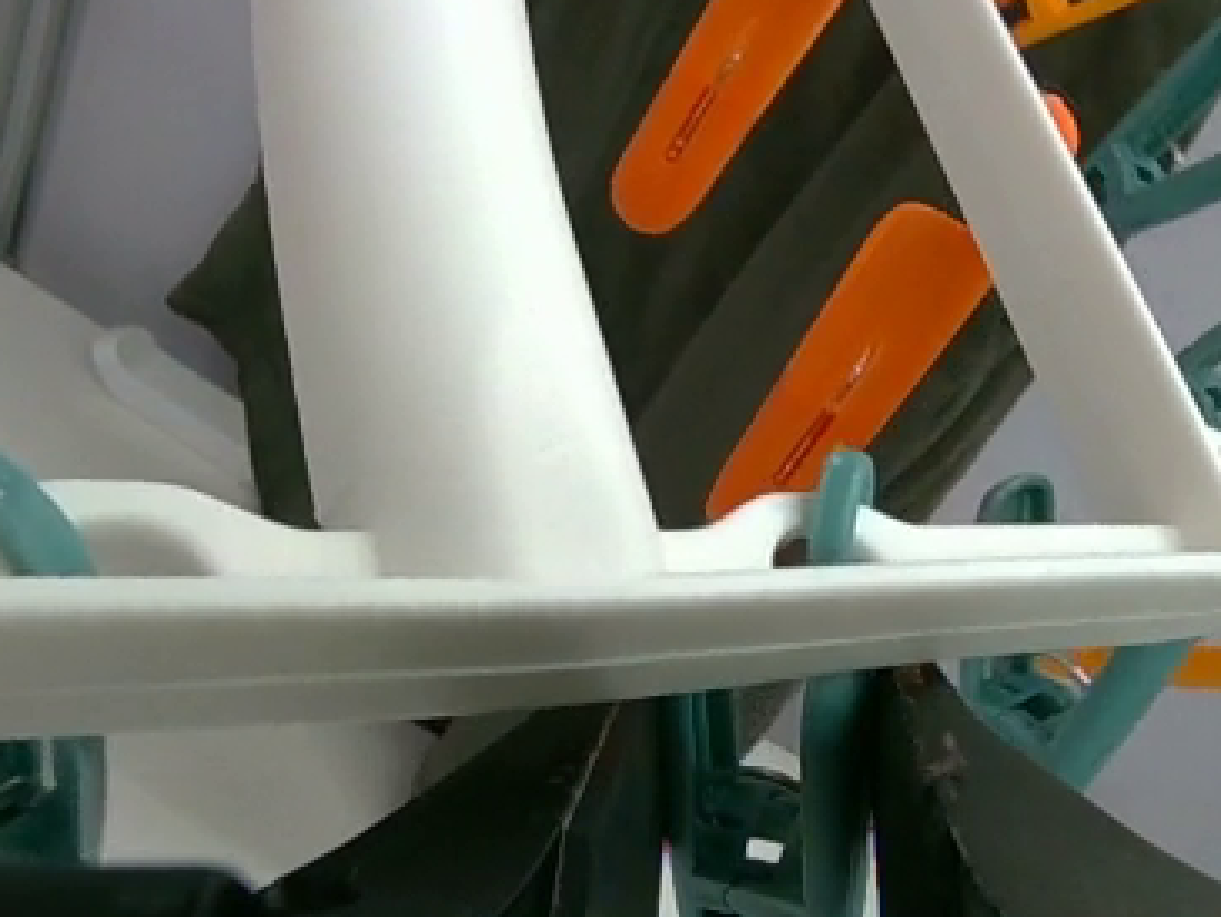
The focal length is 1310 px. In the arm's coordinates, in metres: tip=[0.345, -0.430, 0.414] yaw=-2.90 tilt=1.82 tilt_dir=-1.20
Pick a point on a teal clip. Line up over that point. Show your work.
Teal clip: pixel (1, 798)
Spot straight below the gripper: below the image
Error right in the image ≈ -0.060 m
Error up in the image ≈ -0.052 m (as if seen from straight overhead; perspective puts the point's pixel above the landing spot)
Image right, in the arm's axes = (cos(yaw), sin(yaw)) = (cos(-2.90), sin(-2.90)) = (-0.971, -0.239)
Image up, in the arm's axes = (-sin(yaw), cos(yaw)) = (0.239, -0.971)
Move = error right × image right + error up × image up = -0.060 × (-0.971, -0.239) + (-0.052) × (0.239, -0.971) = (0.046, 0.065) m
New position = tip + move = (0.345, -0.430) + (0.046, 0.065) = (0.391, -0.365) m
Length of the move = √(0.046² + 0.065²) = 0.080 m
Lined up before the move (within 0.02 m)? 0.080 ≥ 0.02, so no
